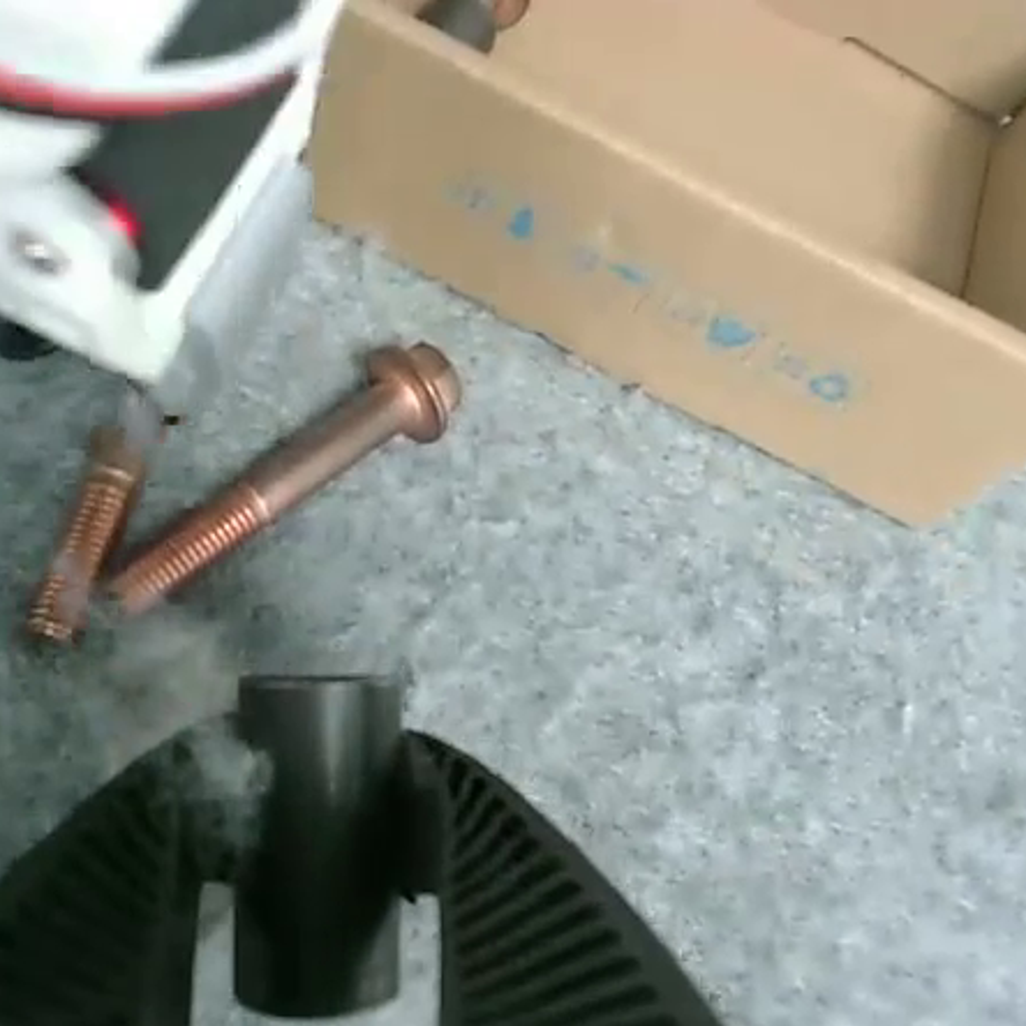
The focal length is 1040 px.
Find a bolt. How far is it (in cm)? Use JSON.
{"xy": [412, 393], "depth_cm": 19.1}
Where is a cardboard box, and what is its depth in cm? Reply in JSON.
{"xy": [735, 209], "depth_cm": 17.4}
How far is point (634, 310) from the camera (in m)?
0.198
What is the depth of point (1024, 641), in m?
0.219
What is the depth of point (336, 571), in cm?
18.6
